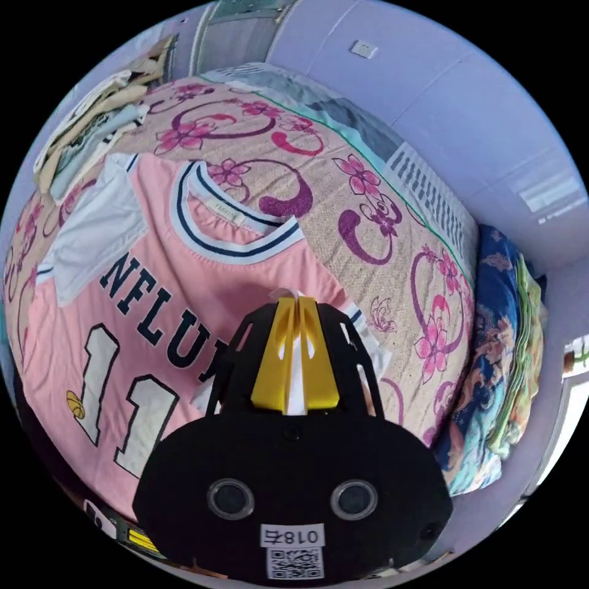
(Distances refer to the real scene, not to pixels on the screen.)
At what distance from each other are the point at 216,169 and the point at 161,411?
0.33 m

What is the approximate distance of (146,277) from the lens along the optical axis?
6.15 inches

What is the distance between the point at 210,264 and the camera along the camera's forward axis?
0.18m

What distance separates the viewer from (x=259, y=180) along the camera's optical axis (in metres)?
0.21

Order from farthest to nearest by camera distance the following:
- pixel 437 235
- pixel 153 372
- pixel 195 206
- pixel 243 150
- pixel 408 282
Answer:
pixel 437 235 > pixel 408 282 > pixel 243 150 > pixel 195 206 > pixel 153 372

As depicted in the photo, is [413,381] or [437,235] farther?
[437,235]

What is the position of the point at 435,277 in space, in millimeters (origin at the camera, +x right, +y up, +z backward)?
(306, 51, -308)

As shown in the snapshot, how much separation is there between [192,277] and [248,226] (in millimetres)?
90

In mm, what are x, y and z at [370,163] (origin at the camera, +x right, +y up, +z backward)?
(182, 339, -325)

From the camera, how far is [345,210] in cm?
25.7

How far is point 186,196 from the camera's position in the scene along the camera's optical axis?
6.83 inches

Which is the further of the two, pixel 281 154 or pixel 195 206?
pixel 281 154

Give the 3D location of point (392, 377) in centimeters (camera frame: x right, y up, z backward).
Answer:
(15.0, -11.8, -23.0)

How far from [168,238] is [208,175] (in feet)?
0.36

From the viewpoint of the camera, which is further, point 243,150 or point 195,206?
point 243,150

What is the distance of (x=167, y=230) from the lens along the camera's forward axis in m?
0.16

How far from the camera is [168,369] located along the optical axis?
0.15 metres

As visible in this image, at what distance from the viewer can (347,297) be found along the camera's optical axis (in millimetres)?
217

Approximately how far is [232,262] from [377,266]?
0.21m

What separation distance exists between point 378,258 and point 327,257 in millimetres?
96

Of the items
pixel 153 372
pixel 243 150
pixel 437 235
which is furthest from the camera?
pixel 437 235

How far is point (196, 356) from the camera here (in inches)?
6.36

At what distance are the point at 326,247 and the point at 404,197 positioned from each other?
1.065 ft
